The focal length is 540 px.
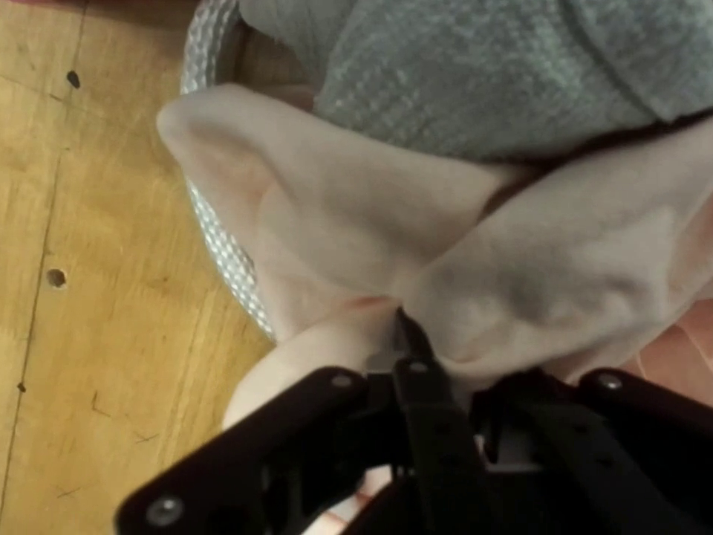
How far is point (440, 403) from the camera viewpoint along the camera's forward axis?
106 mm

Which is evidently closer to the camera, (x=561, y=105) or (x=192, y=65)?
(x=561, y=105)

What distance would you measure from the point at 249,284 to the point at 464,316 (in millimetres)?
111

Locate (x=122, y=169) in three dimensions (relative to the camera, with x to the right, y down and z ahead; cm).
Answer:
(-9.7, -4.1, 22.3)

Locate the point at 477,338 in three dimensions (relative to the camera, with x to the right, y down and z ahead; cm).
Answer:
(2.8, 1.7, 12.8)

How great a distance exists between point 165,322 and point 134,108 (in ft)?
0.308

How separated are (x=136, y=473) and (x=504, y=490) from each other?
24.7 cm

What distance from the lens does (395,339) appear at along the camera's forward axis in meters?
0.145

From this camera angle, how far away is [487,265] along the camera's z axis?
125 mm

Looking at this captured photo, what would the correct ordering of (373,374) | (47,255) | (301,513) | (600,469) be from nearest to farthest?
(600,469)
(301,513)
(373,374)
(47,255)

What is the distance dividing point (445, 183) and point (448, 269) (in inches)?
0.81

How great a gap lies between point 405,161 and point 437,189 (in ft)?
0.034

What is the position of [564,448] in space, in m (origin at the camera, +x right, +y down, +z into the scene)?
(0.035, 0.031, 0.093)

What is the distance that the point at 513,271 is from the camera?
0.407 feet

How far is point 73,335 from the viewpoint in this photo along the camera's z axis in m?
0.256

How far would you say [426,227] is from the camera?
0.136m

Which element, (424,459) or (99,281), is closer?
(424,459)

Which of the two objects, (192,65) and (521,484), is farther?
(192,65)

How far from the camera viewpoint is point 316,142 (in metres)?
0.136

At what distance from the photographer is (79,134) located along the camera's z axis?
0.221 metres

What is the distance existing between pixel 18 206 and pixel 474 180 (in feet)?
0.680

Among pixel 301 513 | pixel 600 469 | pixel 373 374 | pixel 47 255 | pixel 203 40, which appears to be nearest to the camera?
pixel 600 469

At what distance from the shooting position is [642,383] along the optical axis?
0.400 ft
